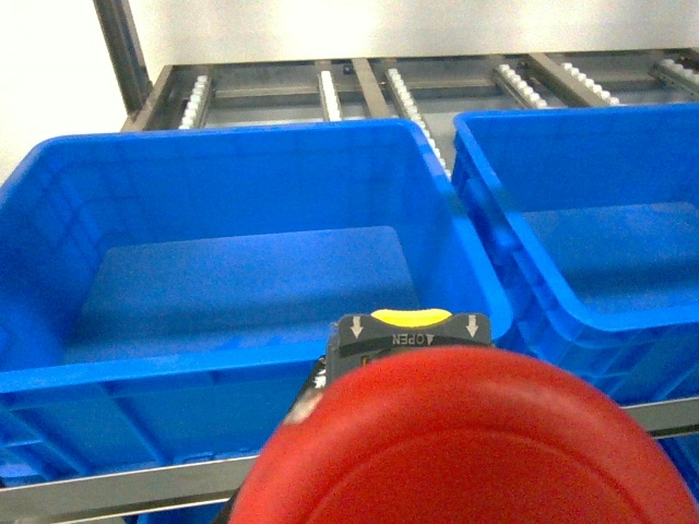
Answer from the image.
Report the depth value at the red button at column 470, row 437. Approximately 7.2cm.
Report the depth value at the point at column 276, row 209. Approximately 56.6cm.
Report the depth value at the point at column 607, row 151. Approximately 58.3cm.
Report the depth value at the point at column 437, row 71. Approximately 108.3cm.
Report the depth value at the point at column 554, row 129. Approximately 54.5cm.
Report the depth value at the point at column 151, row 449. Approximately 35.9cm.
